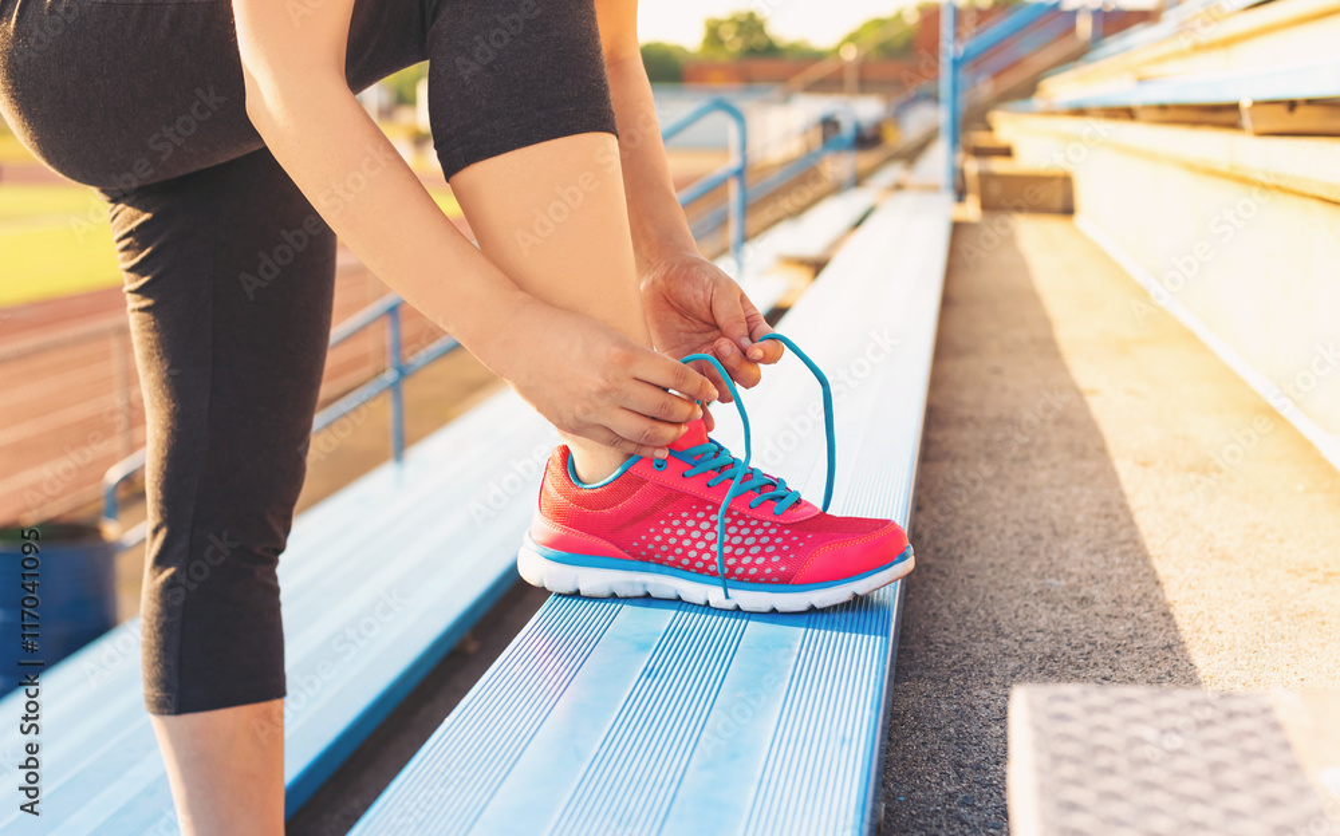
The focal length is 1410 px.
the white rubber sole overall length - 26.4 cm
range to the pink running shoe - 93.6 cm
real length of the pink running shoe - 25.3 cm
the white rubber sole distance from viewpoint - 94.9 cm
